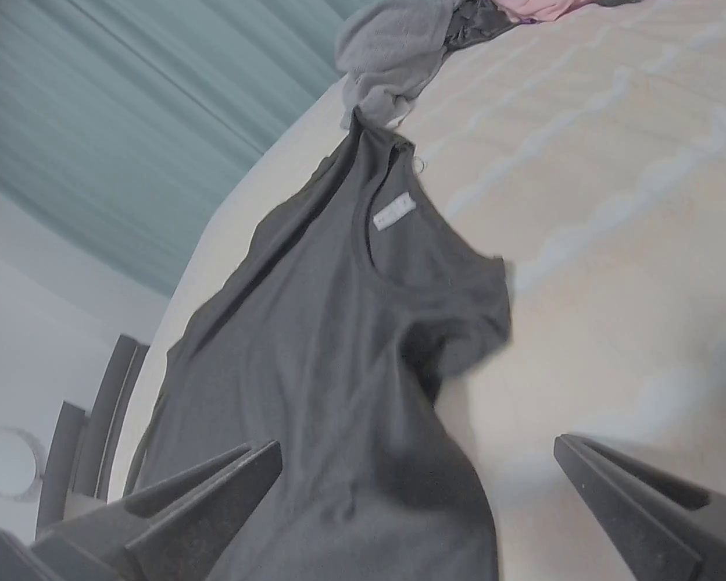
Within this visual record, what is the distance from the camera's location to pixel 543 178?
13.9cm

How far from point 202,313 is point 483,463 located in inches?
19.69

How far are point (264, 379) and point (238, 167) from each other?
5.676 ft

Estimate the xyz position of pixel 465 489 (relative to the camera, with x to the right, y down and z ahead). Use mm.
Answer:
(35, 73, 93)

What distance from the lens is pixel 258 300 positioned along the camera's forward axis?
329 millimetres

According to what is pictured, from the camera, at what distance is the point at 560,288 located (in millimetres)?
107

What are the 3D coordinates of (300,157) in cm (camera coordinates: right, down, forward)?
(-13.5, -27.3, 60.1)

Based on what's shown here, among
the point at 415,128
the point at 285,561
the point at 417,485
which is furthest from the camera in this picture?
the point at 415,128

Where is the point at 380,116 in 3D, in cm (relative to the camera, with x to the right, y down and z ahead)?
(1.5, -19.8, 31.6)

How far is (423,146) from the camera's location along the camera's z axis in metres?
0.250

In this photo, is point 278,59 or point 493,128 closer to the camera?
point 493,128

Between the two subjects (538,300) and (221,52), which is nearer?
(538,300)

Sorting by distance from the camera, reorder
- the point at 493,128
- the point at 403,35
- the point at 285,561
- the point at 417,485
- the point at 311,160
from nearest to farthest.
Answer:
the point at 417,485 → the point at 285,561 → the point at 493,128 → the point at 403,35 → the point at 311,160

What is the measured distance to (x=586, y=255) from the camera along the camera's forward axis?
10.4 cm

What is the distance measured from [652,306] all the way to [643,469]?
59 mm

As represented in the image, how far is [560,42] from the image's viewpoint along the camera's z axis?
19.0cm

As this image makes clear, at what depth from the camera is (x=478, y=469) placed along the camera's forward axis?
0.097 m

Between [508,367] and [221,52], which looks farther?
[221,52]

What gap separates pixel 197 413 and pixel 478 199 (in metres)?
0.365

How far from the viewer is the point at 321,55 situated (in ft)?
3.975

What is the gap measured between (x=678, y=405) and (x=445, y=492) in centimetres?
8.6

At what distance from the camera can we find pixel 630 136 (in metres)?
0.108

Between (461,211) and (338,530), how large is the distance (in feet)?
0.600
